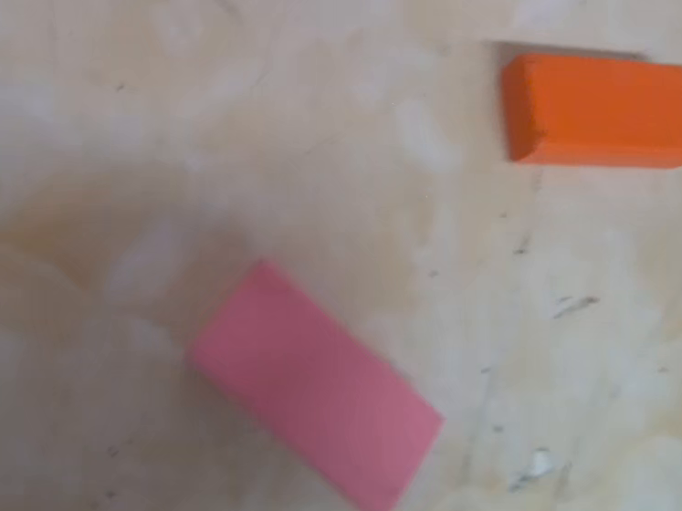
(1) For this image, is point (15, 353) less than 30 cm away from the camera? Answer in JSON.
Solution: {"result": true}
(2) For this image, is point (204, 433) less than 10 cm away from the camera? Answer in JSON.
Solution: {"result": false}
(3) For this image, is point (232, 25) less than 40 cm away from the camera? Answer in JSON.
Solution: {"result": true}
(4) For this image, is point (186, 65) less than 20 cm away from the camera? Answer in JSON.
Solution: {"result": true}
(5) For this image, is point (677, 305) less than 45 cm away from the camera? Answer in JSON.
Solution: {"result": true}
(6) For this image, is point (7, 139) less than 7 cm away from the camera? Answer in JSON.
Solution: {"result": false}
